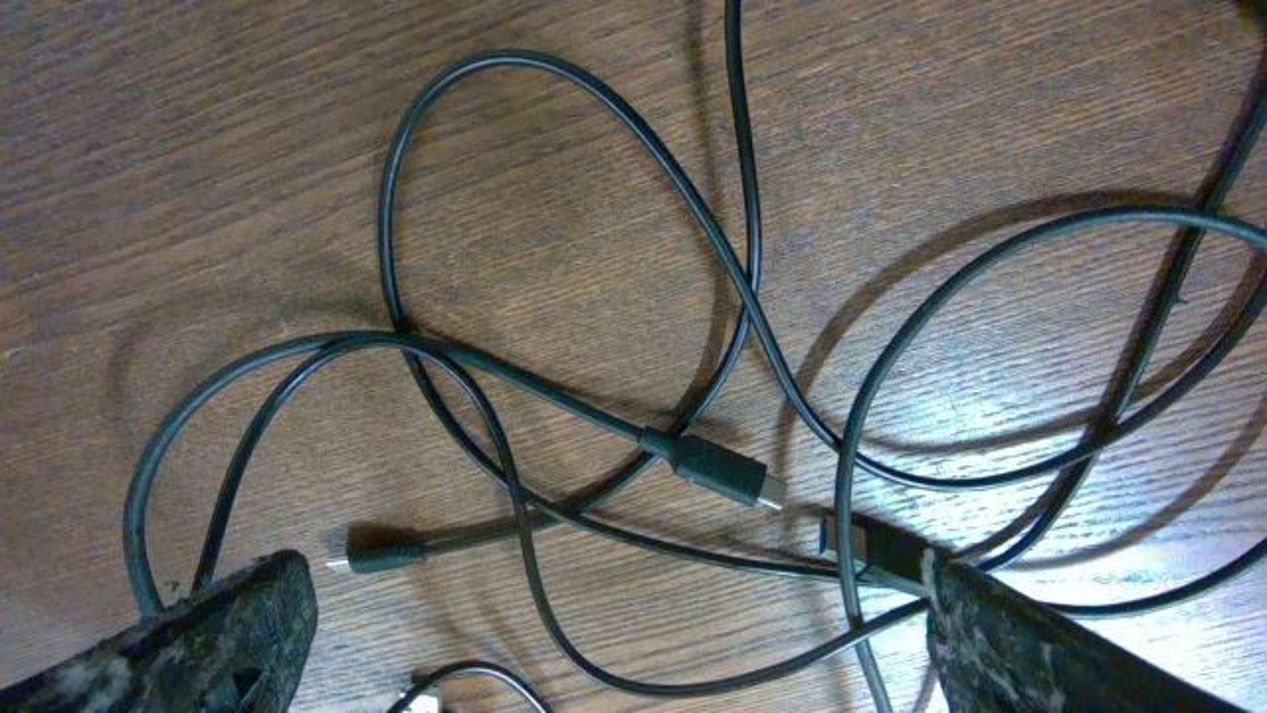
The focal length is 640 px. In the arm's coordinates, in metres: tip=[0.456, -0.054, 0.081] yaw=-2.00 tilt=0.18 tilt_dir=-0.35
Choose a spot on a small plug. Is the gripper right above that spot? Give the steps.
Small plug: at (719, 468)
Going straight down, the gripper lands at: (633, 402)
Gap right in the picture ≈ 0.024 m
Gap up in the picture ≈ -0.016 m
Picture right, in the arm's axes = (cos(yaw), sin(yaw)) = (cos(-2.00), sin(-2.00)) = (-0.416, -0.909)
Picture up, in the arm's axes = (-sin(yaw), cos(yaw)) = (0.909, -0.416)
Move = gap right · picture right + gap up · picture up = 0.024 · (-0.416, -0.909) + (-0.016) · (0.909, -0.416) = (-0.025, -0.015) m
Goal = tip + move = (0.456, -0.054) + (-0.025, -0.015) = (0.431, -0.069) m
Distance to move = √((-0.025)² + (-0.015)²) = 0.029 m
Lined up (within 0.02 m)? 0.029 ≥ 0.02, so no
